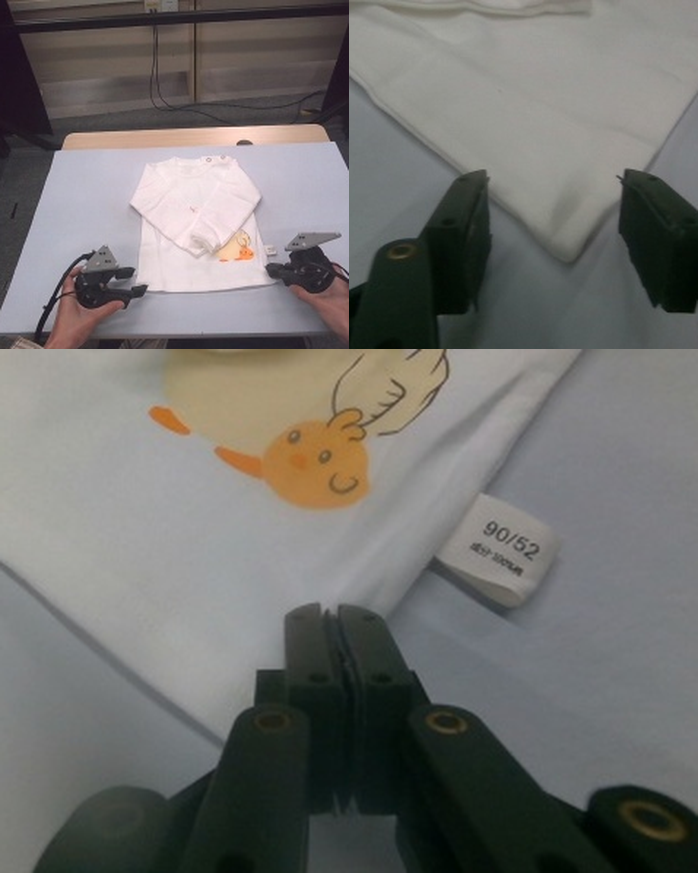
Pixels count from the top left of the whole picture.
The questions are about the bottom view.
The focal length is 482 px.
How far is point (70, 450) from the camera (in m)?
0.149
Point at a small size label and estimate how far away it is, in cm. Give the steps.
Position in the image: (498, 549)
Edge pixels: (461, 523), (542, 581)
Apparent span = sqrt((542 - 461)^2 + (581 - 523)^2) = 100 px
True span ≈ 2.3 cm
Depth = focal length * true span / apparent span = 482 * 2.3 / 100 = 11.1 cm
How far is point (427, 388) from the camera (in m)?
0.138
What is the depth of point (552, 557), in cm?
11.3
